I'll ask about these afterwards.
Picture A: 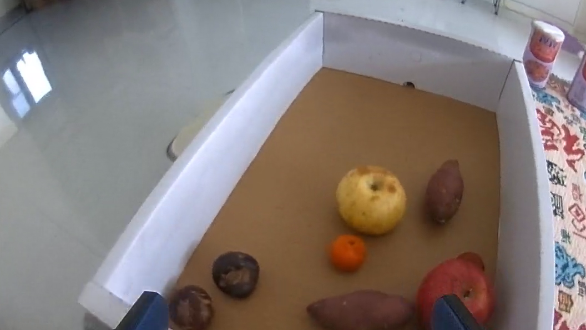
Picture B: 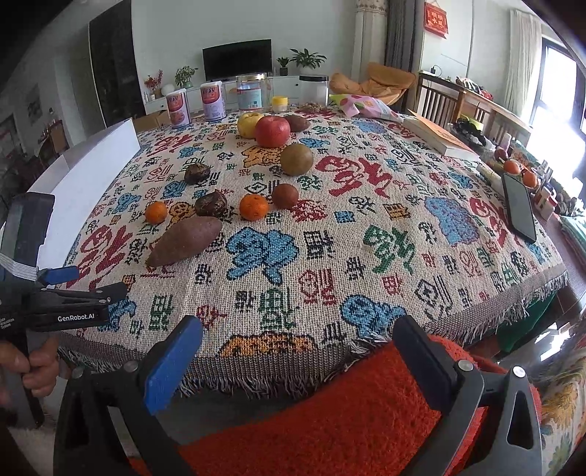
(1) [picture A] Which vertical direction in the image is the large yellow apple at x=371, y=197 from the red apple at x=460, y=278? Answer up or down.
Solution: Up.
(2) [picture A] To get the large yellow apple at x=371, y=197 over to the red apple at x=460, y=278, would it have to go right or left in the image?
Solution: Right.
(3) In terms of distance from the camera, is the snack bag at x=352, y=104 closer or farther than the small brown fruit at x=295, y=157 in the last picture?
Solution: Farther.
